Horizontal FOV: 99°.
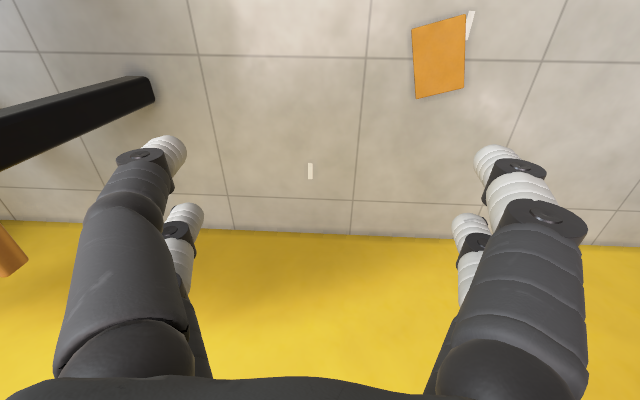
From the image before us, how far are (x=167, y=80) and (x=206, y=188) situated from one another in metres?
0.478

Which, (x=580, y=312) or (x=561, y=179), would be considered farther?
(x=561, y=179)

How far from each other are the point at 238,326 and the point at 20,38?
51.21 inches

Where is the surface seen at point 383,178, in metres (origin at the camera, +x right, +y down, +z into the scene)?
(0.283, -0.096, 1.215)

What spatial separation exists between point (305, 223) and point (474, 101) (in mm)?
889

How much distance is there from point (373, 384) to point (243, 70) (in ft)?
3.738

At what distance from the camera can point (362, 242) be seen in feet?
4.446

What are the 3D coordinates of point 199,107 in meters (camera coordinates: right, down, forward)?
(-0.479, -0.368, 1.085)

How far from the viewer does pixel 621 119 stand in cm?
102.4

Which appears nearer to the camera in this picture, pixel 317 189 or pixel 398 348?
pixel 398 348

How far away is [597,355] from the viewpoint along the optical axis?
90.6cm

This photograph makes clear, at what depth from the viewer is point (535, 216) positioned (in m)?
0.071

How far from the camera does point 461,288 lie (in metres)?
0.105

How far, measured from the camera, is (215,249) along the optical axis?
1.303 metres

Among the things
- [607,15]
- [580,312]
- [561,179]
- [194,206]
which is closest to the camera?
[580,312]

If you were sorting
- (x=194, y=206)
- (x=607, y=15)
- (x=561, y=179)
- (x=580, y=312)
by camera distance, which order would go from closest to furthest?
(x=580, y=312) → (x=194, y=206) → (x=607, y=15) → (x=561, y=179)

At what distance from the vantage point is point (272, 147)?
1162 millimetres

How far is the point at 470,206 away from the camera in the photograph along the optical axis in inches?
50.04

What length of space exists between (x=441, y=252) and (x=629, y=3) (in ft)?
3.415

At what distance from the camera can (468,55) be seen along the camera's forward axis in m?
0.937

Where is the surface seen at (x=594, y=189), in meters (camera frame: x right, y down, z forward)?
(1.197, -0.046, 1.189)

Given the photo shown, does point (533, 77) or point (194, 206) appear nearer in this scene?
point (194, 206)

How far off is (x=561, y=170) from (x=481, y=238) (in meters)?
1.405
